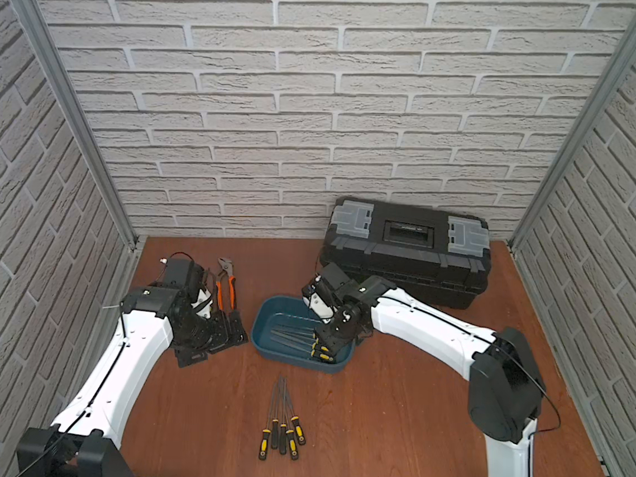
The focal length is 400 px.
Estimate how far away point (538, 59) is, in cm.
86.5
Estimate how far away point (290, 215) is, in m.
1.204
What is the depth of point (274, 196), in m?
1.149
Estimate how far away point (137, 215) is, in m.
1.203
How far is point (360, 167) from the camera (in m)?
1.075
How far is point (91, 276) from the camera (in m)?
1.061
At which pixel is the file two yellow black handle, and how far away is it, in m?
(274, 424), 0.872 m
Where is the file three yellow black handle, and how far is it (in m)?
(282, 429), 0.867 m
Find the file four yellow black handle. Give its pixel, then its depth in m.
(293, 448), 0.837 m
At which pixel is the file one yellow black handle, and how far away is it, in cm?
(263, 454), 83.1 cm
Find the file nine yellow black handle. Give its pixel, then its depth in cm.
(311, 343), 99.7 cm
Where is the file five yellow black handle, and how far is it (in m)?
(299, 434), 0.856 m
